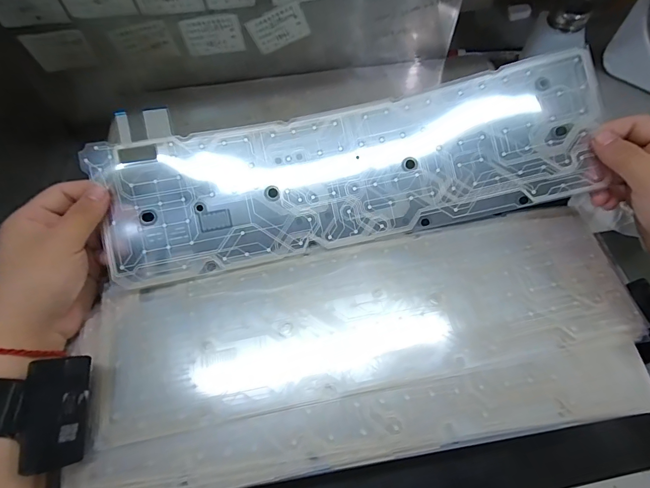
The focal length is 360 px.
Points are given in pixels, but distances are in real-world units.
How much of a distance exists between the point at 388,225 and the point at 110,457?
10.74 inches

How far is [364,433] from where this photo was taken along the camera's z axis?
0.253 metres

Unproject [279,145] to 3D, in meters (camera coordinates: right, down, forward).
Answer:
(-0.040, -0.088, 0.325)

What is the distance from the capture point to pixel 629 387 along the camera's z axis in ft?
0.844

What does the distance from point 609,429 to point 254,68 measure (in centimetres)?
49.5

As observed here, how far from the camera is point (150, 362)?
28.2 centimetres

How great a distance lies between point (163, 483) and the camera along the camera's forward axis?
247mm

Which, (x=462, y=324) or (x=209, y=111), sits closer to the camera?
(x=462, y=324)

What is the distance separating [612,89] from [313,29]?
417mm

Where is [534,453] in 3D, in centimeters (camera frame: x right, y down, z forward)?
(16.7, 16.7, 27.3)

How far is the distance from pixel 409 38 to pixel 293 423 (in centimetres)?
41.6

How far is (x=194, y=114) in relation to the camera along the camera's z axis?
0.407m

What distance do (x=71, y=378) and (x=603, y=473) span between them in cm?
39.7

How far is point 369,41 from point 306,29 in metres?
0.074

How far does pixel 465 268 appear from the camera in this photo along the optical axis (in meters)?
0.309

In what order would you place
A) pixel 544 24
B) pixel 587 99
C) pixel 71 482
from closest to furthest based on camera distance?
pixel 71 482 → pixel 587 99 → pixel 544 24

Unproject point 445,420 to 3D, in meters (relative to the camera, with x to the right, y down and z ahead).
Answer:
(0.088, 0.129, 0.254)

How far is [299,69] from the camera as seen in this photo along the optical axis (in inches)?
17.13

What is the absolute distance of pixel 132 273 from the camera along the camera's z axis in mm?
303

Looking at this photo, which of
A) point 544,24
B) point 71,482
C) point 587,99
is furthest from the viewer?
point 544,24

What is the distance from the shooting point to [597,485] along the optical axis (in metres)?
0.261

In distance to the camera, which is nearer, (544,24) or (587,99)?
(587,99)

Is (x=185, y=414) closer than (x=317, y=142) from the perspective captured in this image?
Yes
